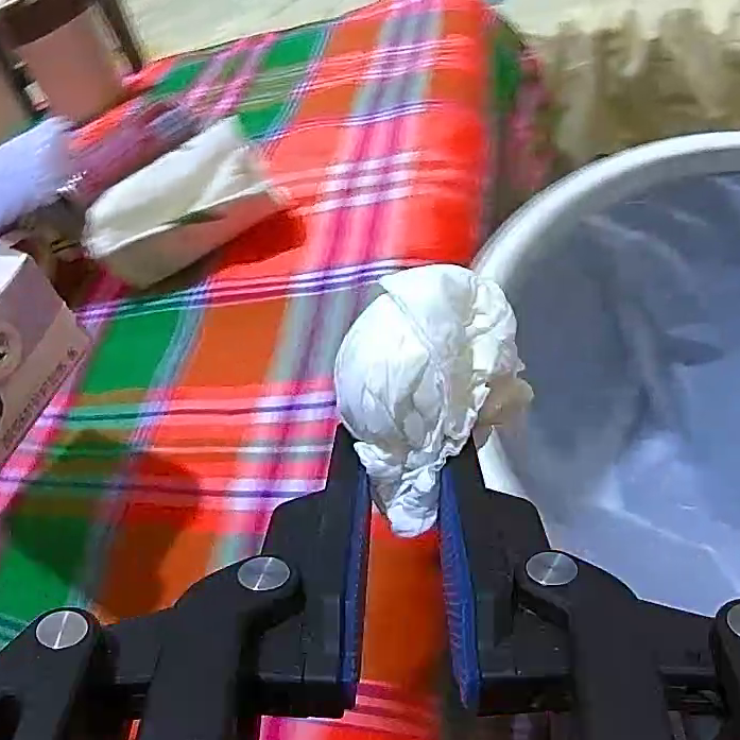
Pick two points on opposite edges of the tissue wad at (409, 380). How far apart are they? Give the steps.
Physical size ≈ 3.4 cm
Edges: (346, 332), (486, 440)
Size in the image = √((486 - 346)² + (440 - 332)²) = 177 px
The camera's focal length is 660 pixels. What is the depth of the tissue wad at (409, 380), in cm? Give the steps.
Distance from the camera = focal length · physical size / size in the image = 660 · 3.4 / 177 = 12.7 cm
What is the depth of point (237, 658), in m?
0.06
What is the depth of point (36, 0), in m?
0.44
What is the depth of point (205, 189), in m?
0.30
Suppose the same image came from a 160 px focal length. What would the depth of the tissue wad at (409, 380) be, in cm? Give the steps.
Distance from the camera = focal length · physical size / size in the image = 160 · 3.4 / 177 = 3.1 cm
